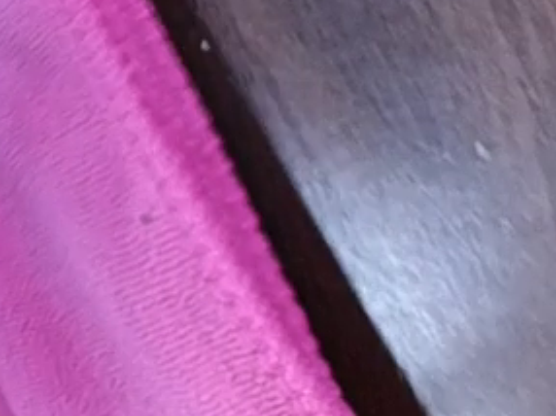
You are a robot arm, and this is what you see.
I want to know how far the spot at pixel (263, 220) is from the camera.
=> Approx. 97 mm.
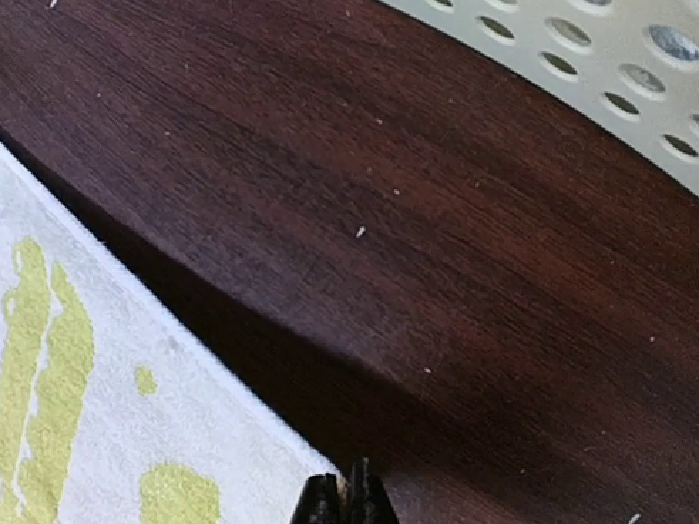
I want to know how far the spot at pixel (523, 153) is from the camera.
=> Approx. 108 mm.
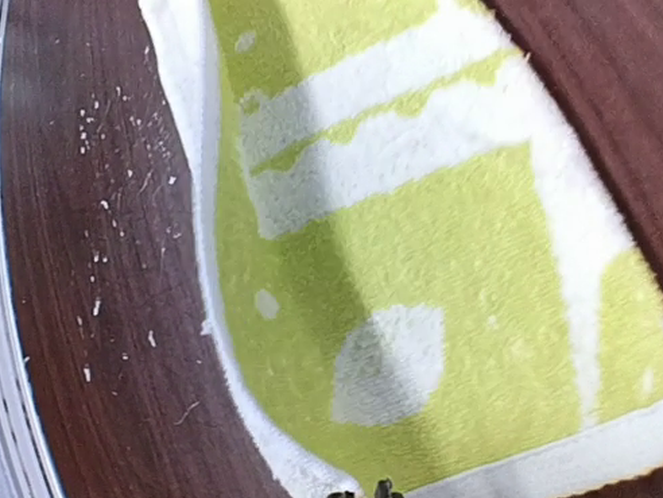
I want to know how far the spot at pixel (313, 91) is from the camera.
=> Approx. 141 mm.
